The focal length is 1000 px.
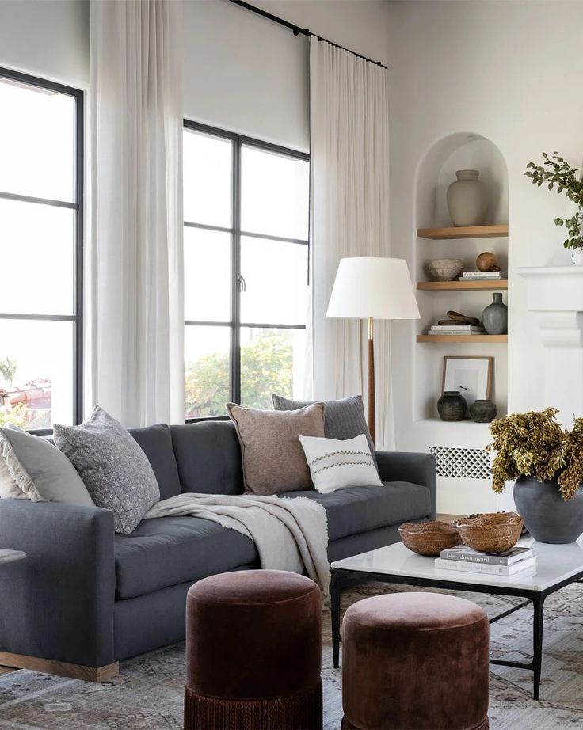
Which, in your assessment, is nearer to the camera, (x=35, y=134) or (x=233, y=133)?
(x=35, y=134)

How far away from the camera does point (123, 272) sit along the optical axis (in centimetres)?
490

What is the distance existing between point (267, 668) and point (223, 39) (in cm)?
411

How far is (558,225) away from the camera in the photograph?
6480 mm

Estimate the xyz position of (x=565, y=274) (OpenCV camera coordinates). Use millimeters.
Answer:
(1723, -569, 6277)

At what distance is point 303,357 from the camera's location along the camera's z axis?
648 centimetres

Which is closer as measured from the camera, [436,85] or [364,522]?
[364,522]

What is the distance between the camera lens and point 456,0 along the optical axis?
701 centimetres

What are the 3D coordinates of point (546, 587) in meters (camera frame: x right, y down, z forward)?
(0.82, 0.71, 3.20)

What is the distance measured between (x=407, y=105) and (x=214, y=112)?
78.4 inches

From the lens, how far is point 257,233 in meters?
6.22

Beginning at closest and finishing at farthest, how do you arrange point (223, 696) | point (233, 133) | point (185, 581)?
point (223, 696) → point (185, 581) → point (233, 133)

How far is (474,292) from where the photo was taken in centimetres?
733

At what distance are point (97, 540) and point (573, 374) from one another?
403 cm

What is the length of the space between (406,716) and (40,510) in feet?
5.03

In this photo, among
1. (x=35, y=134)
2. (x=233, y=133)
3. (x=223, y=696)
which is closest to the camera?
(x=223, y=696)

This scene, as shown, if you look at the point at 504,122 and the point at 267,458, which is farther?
the point at 504,122

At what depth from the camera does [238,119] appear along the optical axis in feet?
19.5

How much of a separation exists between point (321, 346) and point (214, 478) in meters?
1.87

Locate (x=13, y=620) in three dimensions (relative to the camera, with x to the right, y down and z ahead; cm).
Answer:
(-98, 90, 352)

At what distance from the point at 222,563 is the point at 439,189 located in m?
4.36

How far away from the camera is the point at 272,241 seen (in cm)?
638

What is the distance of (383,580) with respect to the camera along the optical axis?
11.2 feet
